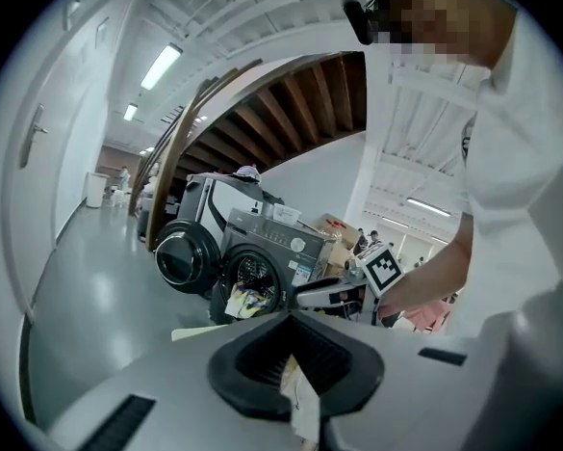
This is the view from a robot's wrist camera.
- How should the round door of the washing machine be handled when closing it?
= Swing it gently on its hinge.
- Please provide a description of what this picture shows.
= A wide-angle view from a gripper shows an open front-loading washing machine with laundry in its drum, standing near a wooden staircase in a white-walled interior, with a person in a white top at the right.
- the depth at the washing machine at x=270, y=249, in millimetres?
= 702
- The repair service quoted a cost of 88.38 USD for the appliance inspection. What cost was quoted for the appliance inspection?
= 88.38 USD
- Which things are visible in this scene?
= A washing machine, laundry, a wooden staircase, a white door, ceiling lights, cardboard boxes, a gripper with a black-and-white marker, and a person are visible.
